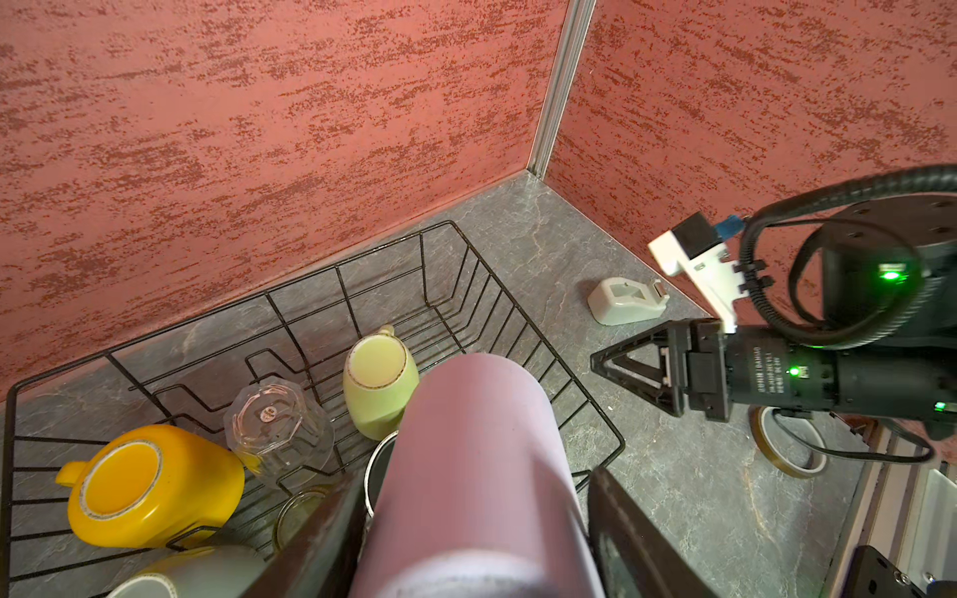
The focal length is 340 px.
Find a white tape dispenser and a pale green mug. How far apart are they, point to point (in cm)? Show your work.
White tape dispenser: pixel (623, 300), depth: about 51.8 cm
Pale green mug: pixel (380, 385), depth: about 30.9 cm
Offset in the image plane: about 32.4 cm
Depth offset = 51.8 - 30.9 = 20.9 cm
Straight-line distance = sqrt(offset in the image plane^2 + depth offset^2) = sqrt(32.4^2 + 20.9^2) = 38.6 cm
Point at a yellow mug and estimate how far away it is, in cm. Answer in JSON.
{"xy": [150, 486], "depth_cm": 24.9}
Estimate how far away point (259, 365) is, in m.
0.441
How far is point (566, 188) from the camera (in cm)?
79.0
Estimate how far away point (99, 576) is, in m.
0.309
